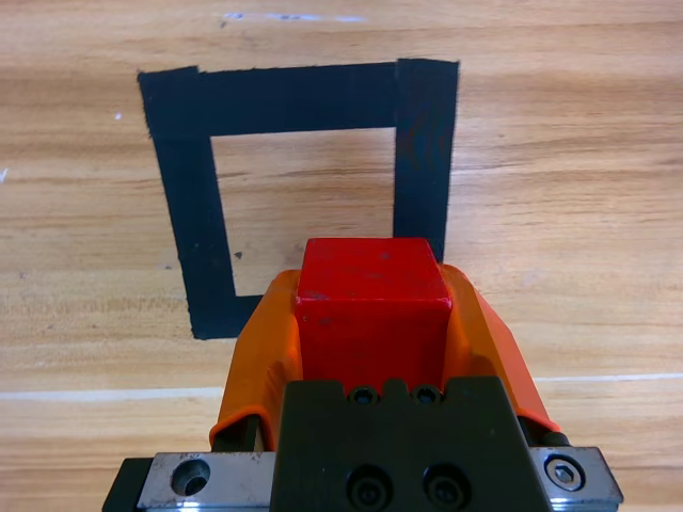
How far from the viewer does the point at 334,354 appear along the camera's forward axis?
0.117m

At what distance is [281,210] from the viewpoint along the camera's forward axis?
0.153m

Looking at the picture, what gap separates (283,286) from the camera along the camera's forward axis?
0.416ft

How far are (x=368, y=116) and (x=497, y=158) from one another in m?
0.047

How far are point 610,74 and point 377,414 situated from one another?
0.135 metres

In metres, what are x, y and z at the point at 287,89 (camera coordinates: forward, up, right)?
(0.135, 0.055, -0.017)

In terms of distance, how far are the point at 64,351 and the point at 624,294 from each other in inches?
9.29

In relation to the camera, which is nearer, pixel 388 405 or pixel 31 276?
pixel 388 405

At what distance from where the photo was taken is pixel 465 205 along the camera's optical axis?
0.152m

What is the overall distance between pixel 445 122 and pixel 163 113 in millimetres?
94

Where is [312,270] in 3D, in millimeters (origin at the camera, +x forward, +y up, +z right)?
(124, -3, -8)

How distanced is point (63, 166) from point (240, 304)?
0.261 ft

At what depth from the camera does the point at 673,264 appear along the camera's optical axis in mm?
163

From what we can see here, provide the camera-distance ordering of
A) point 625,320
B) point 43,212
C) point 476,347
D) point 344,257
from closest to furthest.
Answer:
point 476,347
point 344,257
point 43,212
point 625,320

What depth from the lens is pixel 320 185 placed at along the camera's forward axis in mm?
149

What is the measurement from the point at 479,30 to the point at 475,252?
7.6 cm

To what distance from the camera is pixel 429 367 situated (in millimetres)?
115

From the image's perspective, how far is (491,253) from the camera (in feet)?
0.527

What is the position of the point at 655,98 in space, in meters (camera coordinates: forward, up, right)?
(0.137, 0.053, 0.104)

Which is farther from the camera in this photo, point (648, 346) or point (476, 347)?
point (648, 346)

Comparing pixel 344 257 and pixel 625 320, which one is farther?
pixel 625 320

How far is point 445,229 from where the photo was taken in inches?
6.15

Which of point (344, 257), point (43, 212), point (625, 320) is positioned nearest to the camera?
point (344, 257)
